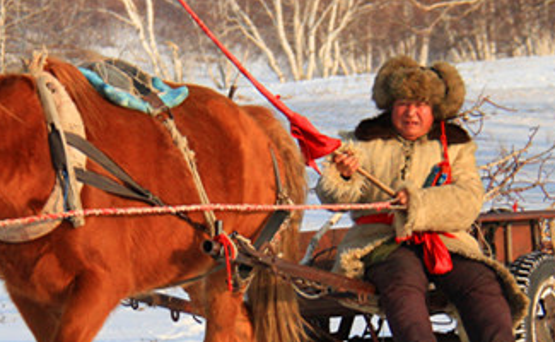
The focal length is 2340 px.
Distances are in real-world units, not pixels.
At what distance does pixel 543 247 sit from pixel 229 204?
8.82ft

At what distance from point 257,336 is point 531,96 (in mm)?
38040

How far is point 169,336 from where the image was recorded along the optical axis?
20.3 metres

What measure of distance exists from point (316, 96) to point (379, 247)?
43751mm

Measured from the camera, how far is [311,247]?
12.6 m

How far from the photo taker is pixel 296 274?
33.4ft

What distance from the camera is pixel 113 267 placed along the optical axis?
9.15 meters

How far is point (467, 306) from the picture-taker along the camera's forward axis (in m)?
10.2

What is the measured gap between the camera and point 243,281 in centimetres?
1067

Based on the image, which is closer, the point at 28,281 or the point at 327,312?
the point at 28,281

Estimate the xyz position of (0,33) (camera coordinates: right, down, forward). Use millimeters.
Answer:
(-8062, -4005, 68250)

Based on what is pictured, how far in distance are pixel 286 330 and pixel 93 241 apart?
2.39 metres

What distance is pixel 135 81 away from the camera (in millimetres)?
10162

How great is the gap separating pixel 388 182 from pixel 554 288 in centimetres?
124

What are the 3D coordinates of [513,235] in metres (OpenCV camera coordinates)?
(1.21, 0.33, 12.04)

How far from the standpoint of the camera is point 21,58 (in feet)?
32.2

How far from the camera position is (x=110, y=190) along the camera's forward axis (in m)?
9.17

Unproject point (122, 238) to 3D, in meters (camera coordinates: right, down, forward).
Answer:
(-0.62, 0.27, 9.30)

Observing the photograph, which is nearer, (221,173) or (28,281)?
(28,281)

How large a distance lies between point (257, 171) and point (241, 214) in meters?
0.32
